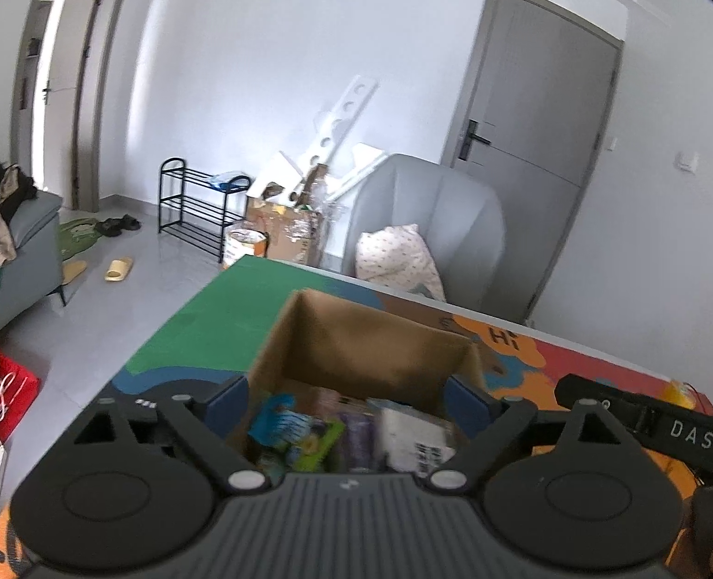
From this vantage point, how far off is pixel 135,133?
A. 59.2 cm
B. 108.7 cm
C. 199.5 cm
C
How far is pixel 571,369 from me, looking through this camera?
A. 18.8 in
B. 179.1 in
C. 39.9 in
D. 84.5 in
A
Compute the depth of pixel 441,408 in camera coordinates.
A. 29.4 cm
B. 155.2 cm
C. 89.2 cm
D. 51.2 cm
A
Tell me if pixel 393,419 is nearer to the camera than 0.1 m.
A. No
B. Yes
A
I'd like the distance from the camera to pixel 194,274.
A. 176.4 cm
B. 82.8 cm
A
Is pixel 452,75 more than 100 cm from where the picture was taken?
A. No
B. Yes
B
